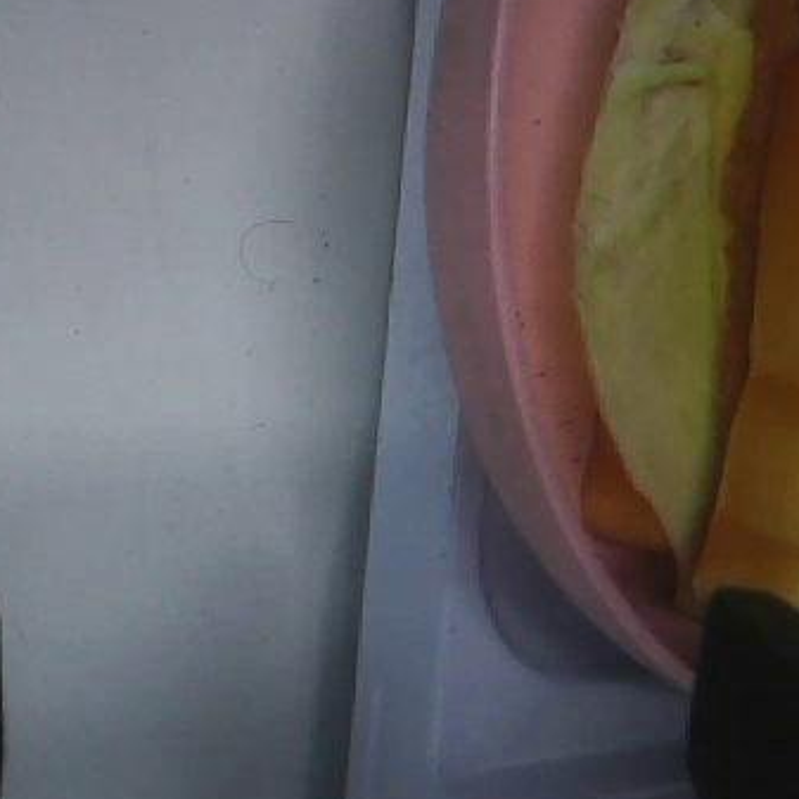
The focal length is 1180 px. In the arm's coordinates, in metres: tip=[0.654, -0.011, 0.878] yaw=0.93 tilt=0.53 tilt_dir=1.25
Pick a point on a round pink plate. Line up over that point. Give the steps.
Round pink plate: pixel (527, 157)
Going straight down, the gripper lands at: (8, 411)
Gap right in the image ≈ 0.085 m
Gap up in the image ≈ 0.050 m
Image right, in the arm's axes = (cos(yaw), sin(yaw)) = (cos(0.93), sin(0.93)) = (0.598, 0.802)
Image up, in the arm's axes = (-sin(yaw), cos(yaw)) = (-0.802, 0.598)
Move = gap right × image right + gap up × image up = 0.085 × (0.598, 0.802) + 0.050 × (-0.802, 0.598) = (0.011, 0.098) m
Goal = tip + move = (0.654, -0.011) + (0.011, 0.098) = (0.665, 0.087) m
Length of the move = √(0.011² + 0.098²) = 0.099 m
Lined up before the move (within 0.02 m)? 0.099 ≥ 0.02, so no
